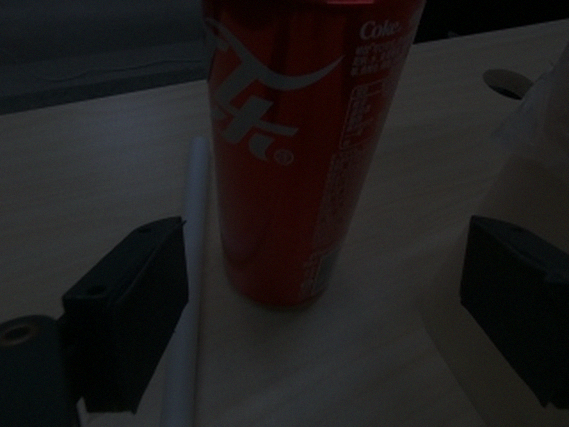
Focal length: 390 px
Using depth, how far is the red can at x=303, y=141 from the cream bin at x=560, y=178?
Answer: 0.067 m
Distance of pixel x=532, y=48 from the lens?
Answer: 0.385 m
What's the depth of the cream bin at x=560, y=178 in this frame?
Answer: 0.095 m
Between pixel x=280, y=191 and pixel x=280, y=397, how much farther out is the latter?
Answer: 0.037 m
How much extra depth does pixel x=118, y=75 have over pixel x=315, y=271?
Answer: 1.213 m
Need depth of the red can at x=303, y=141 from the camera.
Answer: 0.106 m
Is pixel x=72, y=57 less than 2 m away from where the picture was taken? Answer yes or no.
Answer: yes
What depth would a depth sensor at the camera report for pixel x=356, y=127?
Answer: 0.105 m
